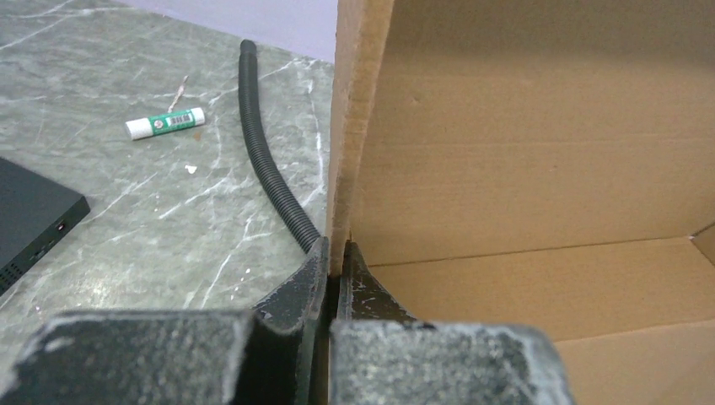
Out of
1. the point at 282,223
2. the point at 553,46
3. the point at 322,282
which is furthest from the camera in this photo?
the point at 282,223

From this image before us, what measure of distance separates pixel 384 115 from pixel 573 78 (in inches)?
3.31

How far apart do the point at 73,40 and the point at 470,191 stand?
0.525 metres

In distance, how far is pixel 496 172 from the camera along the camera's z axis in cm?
18.2

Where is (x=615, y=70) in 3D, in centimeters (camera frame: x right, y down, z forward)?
(11.2, -5.8, 15.6)

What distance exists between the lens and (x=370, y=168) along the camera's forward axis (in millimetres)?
163

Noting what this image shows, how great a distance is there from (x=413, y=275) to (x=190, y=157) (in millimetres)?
313

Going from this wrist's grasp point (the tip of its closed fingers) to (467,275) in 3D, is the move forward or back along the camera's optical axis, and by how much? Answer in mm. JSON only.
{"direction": "forward", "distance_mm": 60}

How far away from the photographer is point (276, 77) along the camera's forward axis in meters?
0.532

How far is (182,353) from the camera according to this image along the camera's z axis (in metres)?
0.032

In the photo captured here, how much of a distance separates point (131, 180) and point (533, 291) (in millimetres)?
377

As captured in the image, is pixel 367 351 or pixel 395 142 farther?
pixel 395 142

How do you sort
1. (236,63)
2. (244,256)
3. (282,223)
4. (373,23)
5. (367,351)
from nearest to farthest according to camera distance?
(367,351) → (373,23) → (244,256) → (282,223) → (236,63)

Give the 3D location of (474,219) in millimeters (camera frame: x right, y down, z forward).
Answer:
(65, 8, 200)

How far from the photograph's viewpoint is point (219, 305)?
33.1 cm

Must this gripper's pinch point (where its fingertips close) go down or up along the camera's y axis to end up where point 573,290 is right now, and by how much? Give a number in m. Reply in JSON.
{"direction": "down", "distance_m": 0.033}

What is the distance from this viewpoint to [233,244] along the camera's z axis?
369mm

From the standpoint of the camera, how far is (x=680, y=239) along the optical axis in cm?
24.4

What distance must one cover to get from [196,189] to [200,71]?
0.643 ft

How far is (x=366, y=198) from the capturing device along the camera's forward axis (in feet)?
0.569

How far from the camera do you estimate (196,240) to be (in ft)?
1.176

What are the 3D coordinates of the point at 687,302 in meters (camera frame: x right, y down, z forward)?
(0.194, 0.057, 0.211)

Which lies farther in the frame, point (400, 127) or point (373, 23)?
point (400, 127)

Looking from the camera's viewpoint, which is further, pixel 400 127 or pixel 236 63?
pixel 236 63

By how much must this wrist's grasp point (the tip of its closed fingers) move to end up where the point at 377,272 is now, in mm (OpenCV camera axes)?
(18, 20, 56)

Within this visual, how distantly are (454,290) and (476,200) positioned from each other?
52 millimetres

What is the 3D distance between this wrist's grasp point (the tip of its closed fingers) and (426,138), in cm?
6.0
